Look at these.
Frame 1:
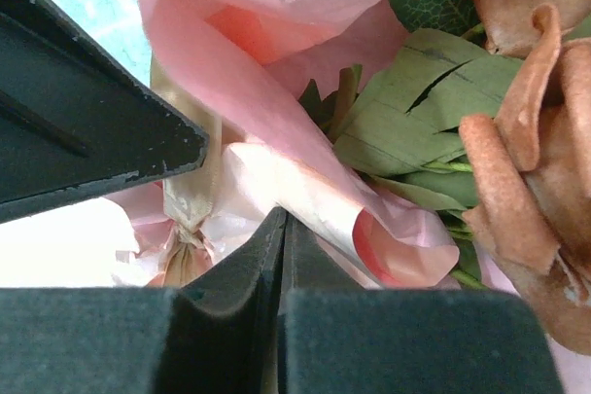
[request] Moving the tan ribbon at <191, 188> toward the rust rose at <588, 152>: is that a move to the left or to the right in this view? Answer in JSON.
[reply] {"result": "right"}
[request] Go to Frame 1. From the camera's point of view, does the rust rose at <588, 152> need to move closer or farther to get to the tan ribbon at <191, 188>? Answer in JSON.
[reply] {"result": "farther"}
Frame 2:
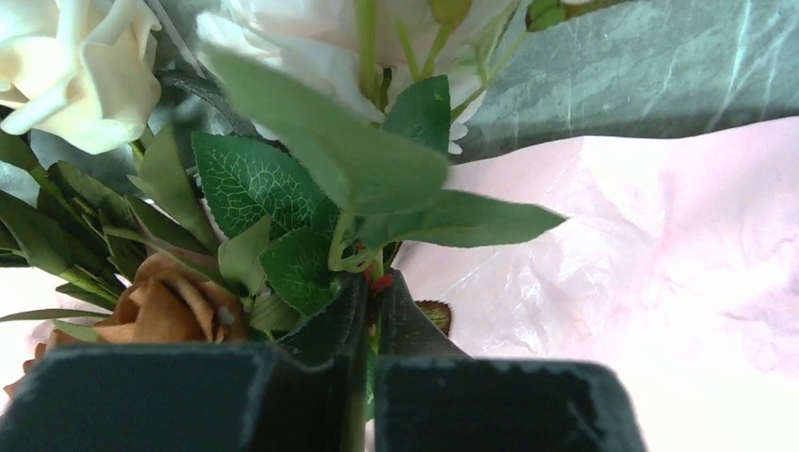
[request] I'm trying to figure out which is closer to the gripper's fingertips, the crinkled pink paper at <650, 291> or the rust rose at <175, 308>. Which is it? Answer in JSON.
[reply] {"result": "rust rose"}
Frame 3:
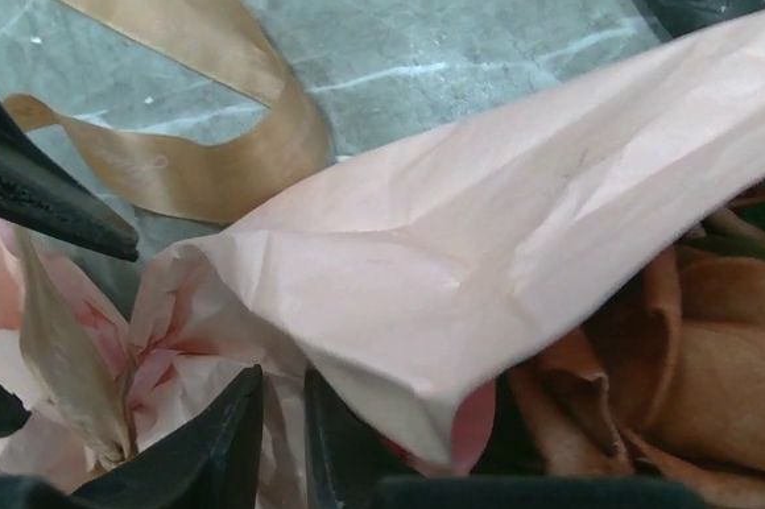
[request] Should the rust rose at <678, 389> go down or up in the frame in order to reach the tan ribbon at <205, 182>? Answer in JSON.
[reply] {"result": "up"}
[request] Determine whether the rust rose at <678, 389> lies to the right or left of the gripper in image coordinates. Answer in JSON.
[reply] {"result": "right"}
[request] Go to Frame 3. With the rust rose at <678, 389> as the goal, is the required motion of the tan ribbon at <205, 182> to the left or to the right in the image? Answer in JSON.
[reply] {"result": "right"}
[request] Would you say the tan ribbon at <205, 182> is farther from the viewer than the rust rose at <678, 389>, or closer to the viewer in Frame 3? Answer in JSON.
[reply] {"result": "farther"}
